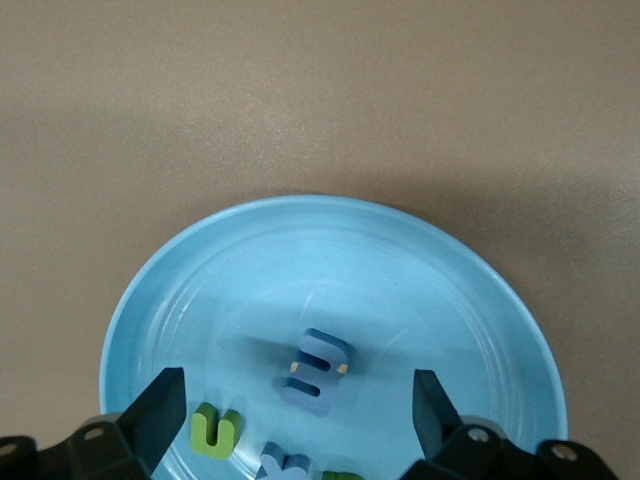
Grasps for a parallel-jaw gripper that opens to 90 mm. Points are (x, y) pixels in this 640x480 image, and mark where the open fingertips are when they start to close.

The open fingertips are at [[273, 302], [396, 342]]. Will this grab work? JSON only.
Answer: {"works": false, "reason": "misses"}

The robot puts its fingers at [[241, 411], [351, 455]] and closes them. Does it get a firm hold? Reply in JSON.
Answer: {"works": false, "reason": "misses"}

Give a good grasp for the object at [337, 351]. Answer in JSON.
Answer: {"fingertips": [[271, 353], [364, 389]]}

